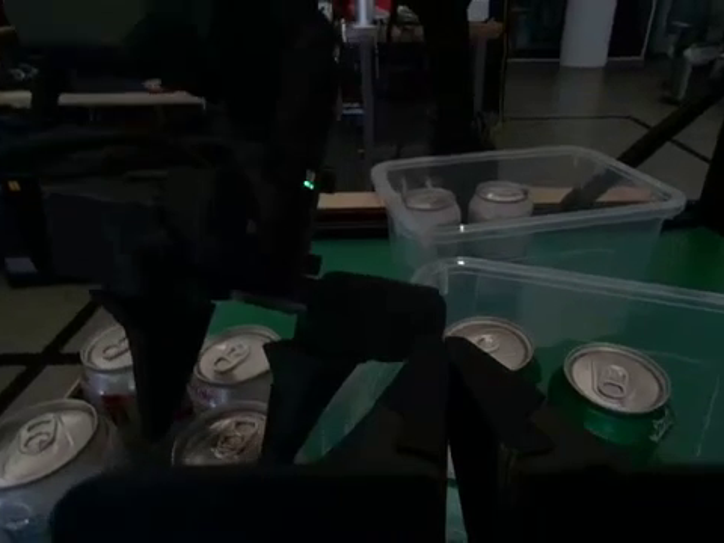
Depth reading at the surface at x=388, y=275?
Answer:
Around 606mm.
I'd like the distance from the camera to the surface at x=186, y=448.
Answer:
Around 242mm.
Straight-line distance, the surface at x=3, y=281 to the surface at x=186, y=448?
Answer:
Around 2699mm.
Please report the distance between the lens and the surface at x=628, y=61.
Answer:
Around 4981mm.
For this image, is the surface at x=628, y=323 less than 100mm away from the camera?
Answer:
No.
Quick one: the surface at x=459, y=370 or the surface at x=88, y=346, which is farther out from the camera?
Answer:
The surface at x=88, y=346.
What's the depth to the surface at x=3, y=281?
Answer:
Around 2410mm.
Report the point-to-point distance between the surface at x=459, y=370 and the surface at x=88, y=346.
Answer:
Around 304mm.
